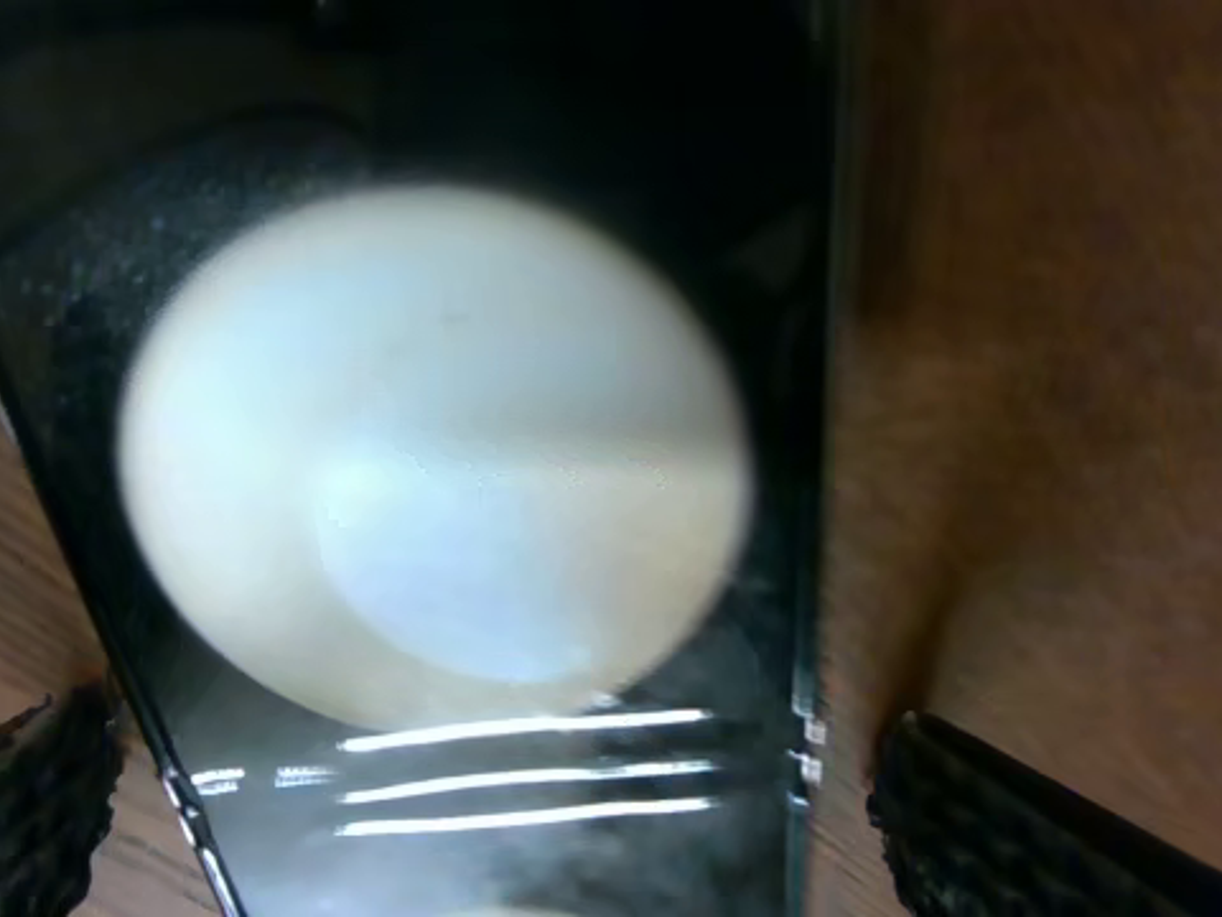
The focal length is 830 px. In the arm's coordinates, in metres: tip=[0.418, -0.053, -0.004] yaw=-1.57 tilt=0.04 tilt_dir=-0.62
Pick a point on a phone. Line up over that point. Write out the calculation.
Phone: at (105, 128)
Where the gripper would land: (503, 741)
Error right in the picture ≈ -0.034 m
Error up in the picture ≈ 0.066 m
Picture right, in the arm's axes = (cos(yaw), sin(yaw)) = (cos(-1.57), sin(-1.57)) = (0.001, -1.000)
Picture up, in the arm's axes = (-sin(yaw), cos(yaw)) = (1.000, 0.001)
Move = error right × picture right + error up × picture up = -0.034 × (0.001, -1.000) + 0.066 × (1.000, 0.001) = (0.066, 0.034) m
Goal = tip + move = (0.418, -0.053) + (0.066, 0.034) = (0.484, -0.019) m
Distance to move = √(0.066² + 0.034²) = 0.074 m
Lined up to begin with (within 0.02 m)? 0.074 ≥ 0.02, so no
